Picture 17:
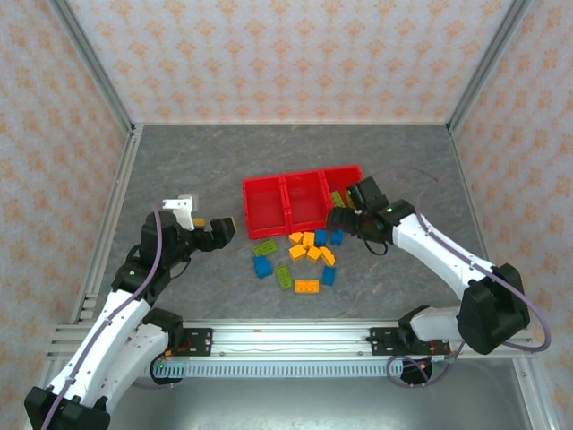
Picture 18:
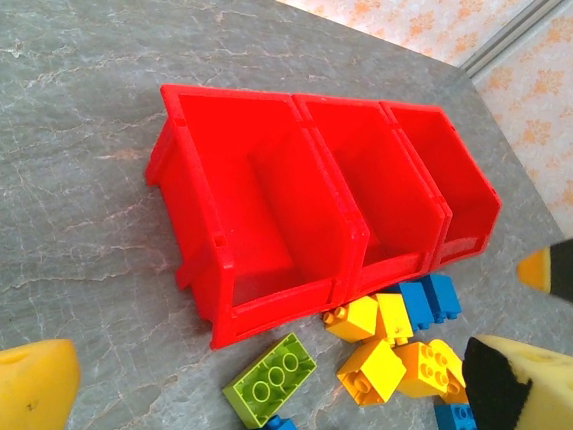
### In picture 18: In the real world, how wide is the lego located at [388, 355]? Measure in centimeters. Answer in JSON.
{"answer_cm": 4.8}

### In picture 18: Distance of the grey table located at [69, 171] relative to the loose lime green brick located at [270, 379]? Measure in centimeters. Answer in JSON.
{"answer_cm": 21.4}

